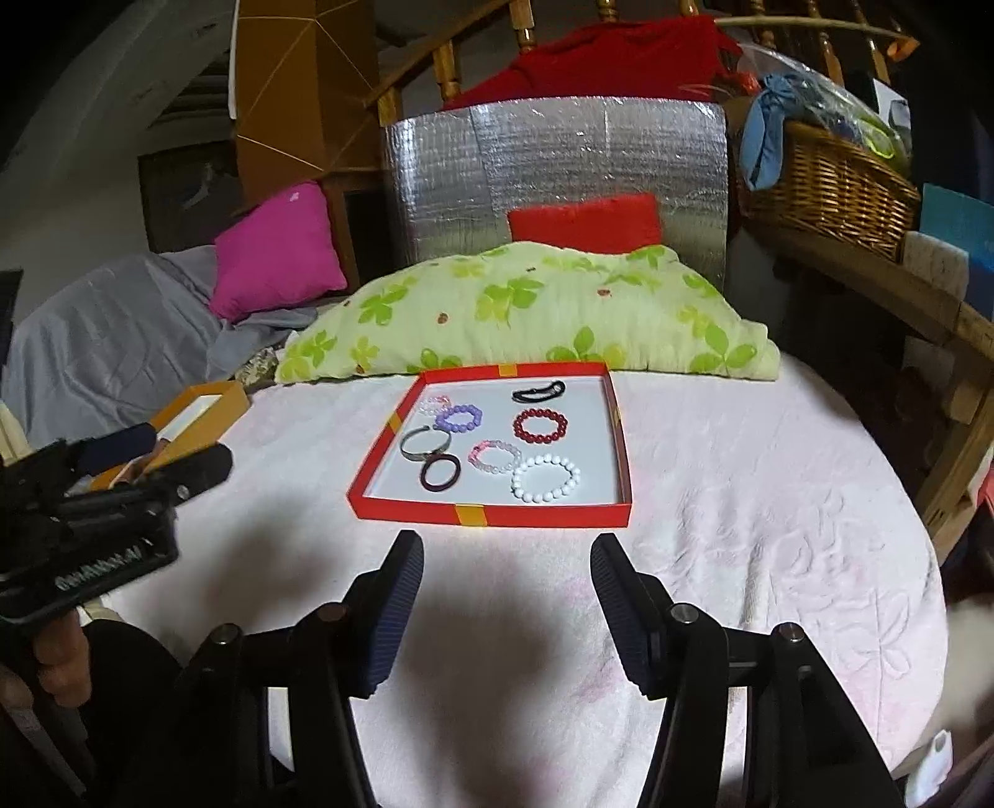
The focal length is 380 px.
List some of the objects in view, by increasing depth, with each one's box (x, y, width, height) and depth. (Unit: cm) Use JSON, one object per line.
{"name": "red shallow box", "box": [347, 362, 285, 166], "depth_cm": 34.6}
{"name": "orange cardboard box", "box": [91, 381, 159, 109], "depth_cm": 50.1}
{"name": "black bracelet", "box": [512, 380, 54, 24], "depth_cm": 50.6}
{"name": "green floral pillow", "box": [276, 242, 504, 141], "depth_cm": 51.2}
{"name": "magenta pillow", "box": [209, 182, 138, 139], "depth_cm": 76.1}

